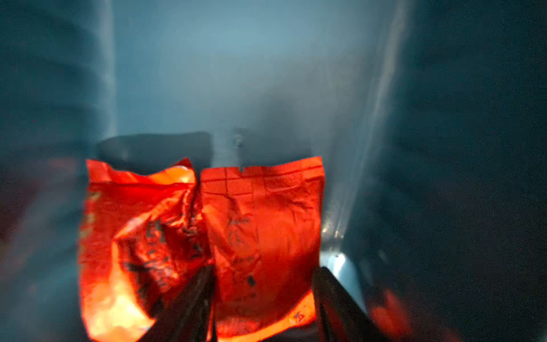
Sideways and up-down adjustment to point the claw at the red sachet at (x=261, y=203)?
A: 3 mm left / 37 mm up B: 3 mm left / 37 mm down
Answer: A
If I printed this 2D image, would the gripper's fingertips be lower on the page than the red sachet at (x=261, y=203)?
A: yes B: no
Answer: A
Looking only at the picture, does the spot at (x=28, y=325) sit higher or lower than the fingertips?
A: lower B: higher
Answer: A
